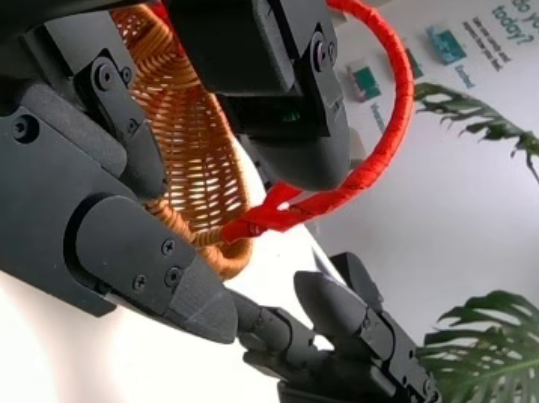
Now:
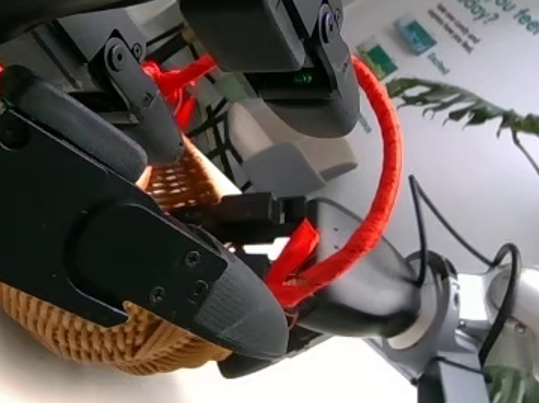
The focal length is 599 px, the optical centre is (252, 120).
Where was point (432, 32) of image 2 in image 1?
[464, 44]
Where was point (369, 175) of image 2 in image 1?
hidden
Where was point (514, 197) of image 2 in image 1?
[517, 220]
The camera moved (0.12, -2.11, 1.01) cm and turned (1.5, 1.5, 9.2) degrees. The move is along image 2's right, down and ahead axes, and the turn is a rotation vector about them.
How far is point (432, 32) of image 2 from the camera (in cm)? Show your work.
Same point in image 1: (464, 44)
Lens distortion: small
Without the rotation = (464, 44) rotated by (-1.5, -1.5, -9.2) degrees = (432, 29)
Disparity in y = 29 - 32 = -3 px, too small to triangulate
Depth by eye: about 374.2 cm
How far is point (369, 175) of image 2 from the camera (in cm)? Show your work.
Same point in image 1: hidden, so can't triangulate
Depth by eye: about 336.8 cm
